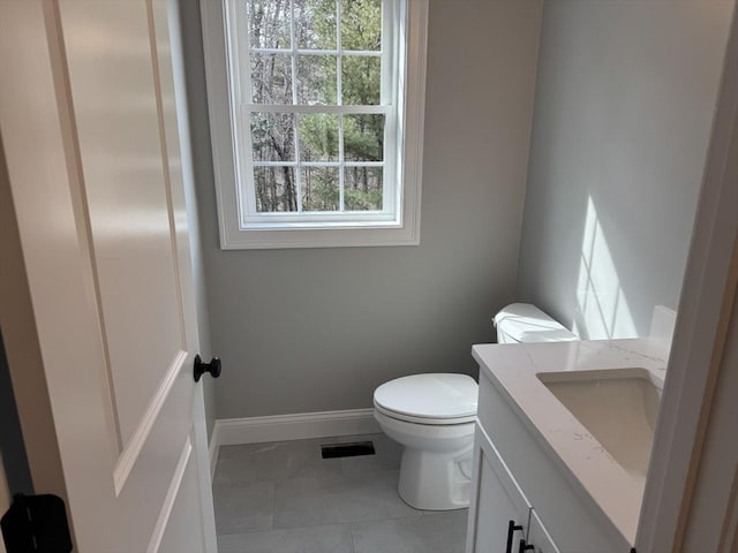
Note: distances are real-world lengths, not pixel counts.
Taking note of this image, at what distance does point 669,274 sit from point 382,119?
1371mm

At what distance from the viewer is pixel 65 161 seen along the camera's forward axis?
579 mm

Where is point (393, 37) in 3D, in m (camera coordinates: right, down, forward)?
(0.11, -1.03, 2.19)

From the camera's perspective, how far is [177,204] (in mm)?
1094

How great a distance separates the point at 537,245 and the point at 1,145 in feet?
6.77

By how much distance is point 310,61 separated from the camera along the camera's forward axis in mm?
2188

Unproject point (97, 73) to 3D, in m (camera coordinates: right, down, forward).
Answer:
(-0.37, -0.27, 0.69)

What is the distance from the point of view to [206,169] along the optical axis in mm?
2111

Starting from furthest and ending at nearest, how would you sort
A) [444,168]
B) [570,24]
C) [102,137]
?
1. [444,168]
2. [570,24]
3. [102,137]

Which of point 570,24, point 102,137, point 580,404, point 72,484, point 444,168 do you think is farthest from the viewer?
point 444,168

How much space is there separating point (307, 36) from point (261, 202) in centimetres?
74

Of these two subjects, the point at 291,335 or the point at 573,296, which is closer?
the point at 573,296

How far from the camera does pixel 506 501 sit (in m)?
1.19

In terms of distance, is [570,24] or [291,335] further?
[291,335]

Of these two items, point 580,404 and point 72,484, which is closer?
point 72,484

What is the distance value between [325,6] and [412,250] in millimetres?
1104

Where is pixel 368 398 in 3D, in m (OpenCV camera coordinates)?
(0.00, 0.60, 2.52)

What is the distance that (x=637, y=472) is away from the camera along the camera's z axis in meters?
1.12

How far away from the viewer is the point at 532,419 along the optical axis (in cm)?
103

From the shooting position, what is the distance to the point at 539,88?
85.4 inches

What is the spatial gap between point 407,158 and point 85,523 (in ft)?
6.13

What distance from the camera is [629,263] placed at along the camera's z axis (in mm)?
1587

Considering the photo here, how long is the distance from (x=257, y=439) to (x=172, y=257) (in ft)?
5.44
